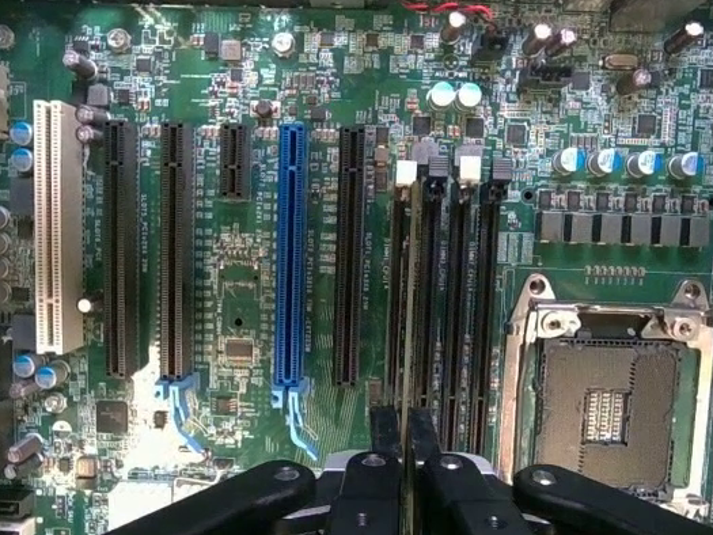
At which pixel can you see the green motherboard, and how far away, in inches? x=235, y=295, 8 inches
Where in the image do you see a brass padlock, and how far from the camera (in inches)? There isn't a brass padlock in this view.
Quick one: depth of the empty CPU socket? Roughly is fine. It's 8 inches away.
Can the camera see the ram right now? yes
